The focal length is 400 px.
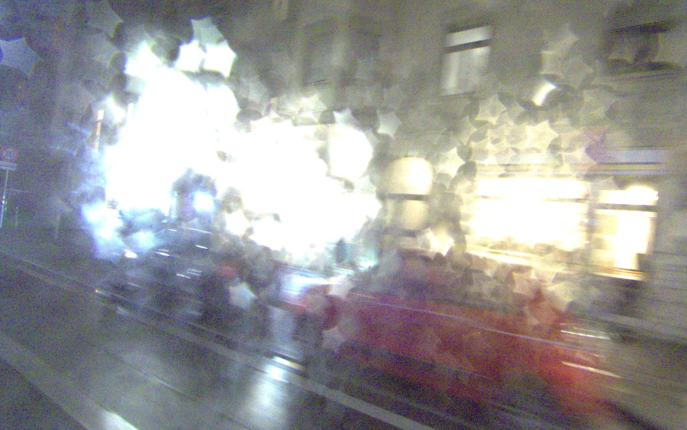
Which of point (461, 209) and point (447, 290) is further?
point (461, 209)

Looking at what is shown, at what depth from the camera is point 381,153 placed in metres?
11.7

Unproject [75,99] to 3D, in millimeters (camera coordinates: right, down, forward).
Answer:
(-18495, -7644, 27842)

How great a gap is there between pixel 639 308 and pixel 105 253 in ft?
46.5

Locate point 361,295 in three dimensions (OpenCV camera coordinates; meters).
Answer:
(0.21, 0.86, 4.38)

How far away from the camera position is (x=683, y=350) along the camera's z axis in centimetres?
703

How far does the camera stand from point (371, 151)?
39.2 ft

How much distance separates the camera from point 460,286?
3.89 m

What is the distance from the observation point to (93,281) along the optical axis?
345 inches

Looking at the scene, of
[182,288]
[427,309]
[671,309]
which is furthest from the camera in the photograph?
[671,309]

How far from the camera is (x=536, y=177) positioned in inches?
362

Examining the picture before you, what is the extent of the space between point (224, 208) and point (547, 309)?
14393mm

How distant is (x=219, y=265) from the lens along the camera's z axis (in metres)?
6.20

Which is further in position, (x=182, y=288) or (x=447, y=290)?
(x=182, y=288)

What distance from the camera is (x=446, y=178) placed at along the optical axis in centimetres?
1056

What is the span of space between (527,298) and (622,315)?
19.7 ft

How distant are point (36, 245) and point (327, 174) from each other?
1020cm

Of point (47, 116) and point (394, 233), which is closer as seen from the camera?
point (394, 233)

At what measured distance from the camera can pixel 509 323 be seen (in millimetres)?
3509

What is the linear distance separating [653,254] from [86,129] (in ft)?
97.5

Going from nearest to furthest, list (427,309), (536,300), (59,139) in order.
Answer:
(536,300), (427,309), (59,139)

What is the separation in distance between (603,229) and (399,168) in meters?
6.90

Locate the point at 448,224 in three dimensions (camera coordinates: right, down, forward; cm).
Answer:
(275, 24, 1038)
